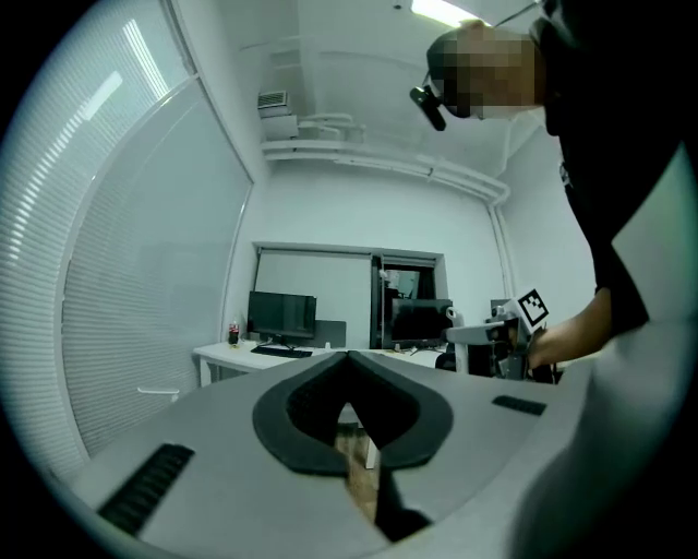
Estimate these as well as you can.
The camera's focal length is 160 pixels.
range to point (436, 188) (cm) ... 199.7
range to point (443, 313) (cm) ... 134.3
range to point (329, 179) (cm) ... 187.3
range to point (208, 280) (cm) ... 102.7
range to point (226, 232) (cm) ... 119.3
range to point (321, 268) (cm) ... 174.4
